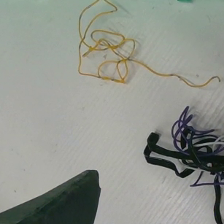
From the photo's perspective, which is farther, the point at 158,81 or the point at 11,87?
the point at 11,87

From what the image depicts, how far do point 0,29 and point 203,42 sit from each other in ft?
0.777

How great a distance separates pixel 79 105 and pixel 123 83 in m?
0.055

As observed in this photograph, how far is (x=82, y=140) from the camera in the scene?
1.171 ft

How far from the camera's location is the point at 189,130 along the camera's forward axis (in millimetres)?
295

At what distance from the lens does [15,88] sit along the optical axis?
1.301 ft

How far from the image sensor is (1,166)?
0.406m

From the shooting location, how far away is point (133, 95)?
12.98 inches

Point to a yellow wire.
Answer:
[106,50]

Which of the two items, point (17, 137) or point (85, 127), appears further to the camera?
point (17, 137)

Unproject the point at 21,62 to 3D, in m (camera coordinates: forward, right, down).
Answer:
(0.393, -0.097, -0.055)

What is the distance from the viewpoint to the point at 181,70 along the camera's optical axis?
306mm

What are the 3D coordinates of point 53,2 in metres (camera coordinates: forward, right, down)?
(0.374, -0.059, -0.117)

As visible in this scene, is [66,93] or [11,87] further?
[11,87]

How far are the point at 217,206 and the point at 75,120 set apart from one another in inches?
6.95

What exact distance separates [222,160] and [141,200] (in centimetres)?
10.1

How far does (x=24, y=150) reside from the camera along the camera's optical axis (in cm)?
39.1

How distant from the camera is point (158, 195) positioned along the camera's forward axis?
0.316 m
